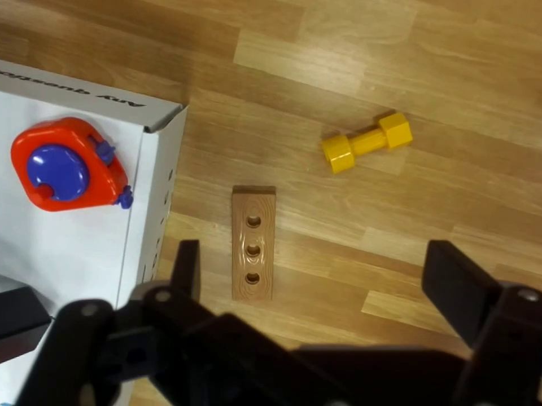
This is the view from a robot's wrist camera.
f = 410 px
> How far off is the point at [479, 204] from whoever took this picture?
40 cm
> How far is the point at [27, 145] from me, looking through this camera?
22 cm
> How far is the point at [375, 327] from me, looking through this camera?
45 cm
> How far is the point at [181, 87] from me, looking through this camera?
35 cm
> I wonder if the point at [226, 214] is further away from the camera than the point at [7, 90]. Yes or no?
Yes
